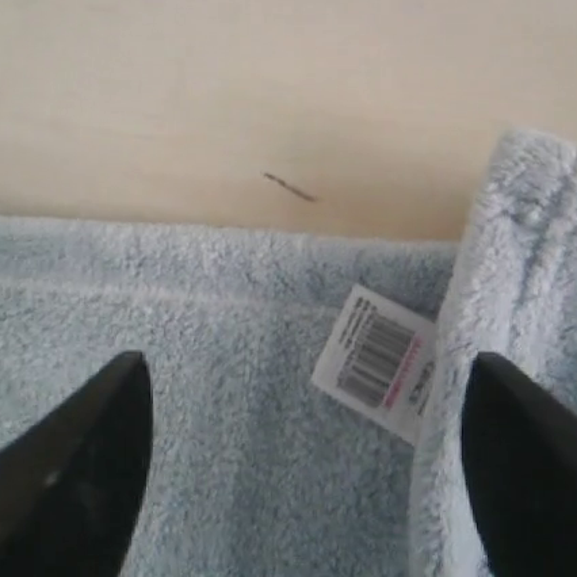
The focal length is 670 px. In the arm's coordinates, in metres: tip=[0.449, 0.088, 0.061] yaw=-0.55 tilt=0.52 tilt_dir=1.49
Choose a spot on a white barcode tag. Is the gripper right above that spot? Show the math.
White barcode tag: at (374, 366)
Spot straight below the gripper: (365, 366)
Gap right in the picture ≈ 0.002 m
Gap up in the picture ≈ 0.000 m
Picture right, in the arm's axes = (cos(yaw), sin(yaw)) = (cos(-0.55), sin(-0.55)) = (0.853, -0.523)
Picture up, in the arm's axes = (-sin(yaw), cos(yaw)) = (0.523, 0.853)
Move = gap right * picture right + gap up * picture up = 0.002 * (0.853, -0.523) + 0.000 * (0.523, 0.853) = (0.002, -0.001) m
Goal = tip + move = (0.449, 0.088) + (0.002, -0.001) = (0.451, 0.087) m
Distance to move = sqrt(0.002^2 + (-0.001)^2) = 0.002 m
Lined up (within 0.02 m)? 0.002 < 0.02, so yes
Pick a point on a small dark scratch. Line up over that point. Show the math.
Small dark scratch: at (268, 176)
Spot straight below the gripper: (365, 366)
Gap right in the picture ≈ -0.029 m
Gap up in the picture ≈ 0.053 m
Picture right, in the arm's axes = (cos(yaw), sin(yaw)) = (cos(-0.55), sin(-0.55)) = (0.853, -0.523)
Picture up, in the arm's axes = (-sin(yaw), cos(yaw)) = (0.523, 0.853)
Move = gap right * picture right + gap up * picture up = -0.029 * (0.853, -0.523) + 0.053 * (0.523, 0.853) = (0.003, 0.060) m
Goal = tip + move = (0.449, 0.088) + (0.003, 0.060) = (0.452, 0.148) m
Distance to move = sqrt(0.003^2 + 0.060^2) = 0.060 m
Lined up before moving (within 0.02 m)? 0.060 >= 0.02, so no
